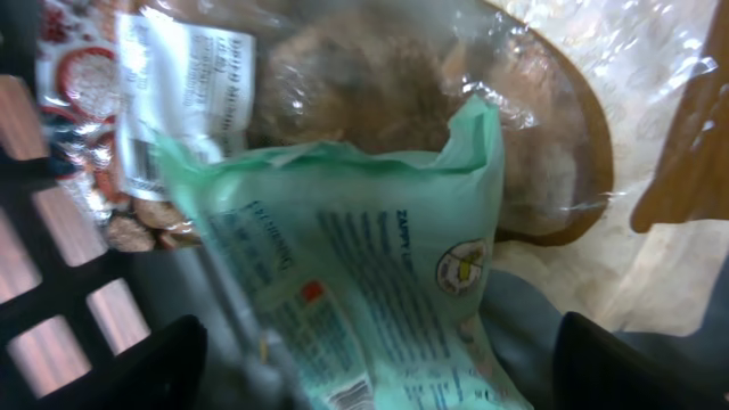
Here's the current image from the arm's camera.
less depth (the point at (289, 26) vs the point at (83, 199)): point at (289, 26)
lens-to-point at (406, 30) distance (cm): 9.2
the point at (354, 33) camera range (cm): 9.2
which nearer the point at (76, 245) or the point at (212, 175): point at (212, 175)
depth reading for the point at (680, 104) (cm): 8.6
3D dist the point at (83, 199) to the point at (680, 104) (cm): 16.7
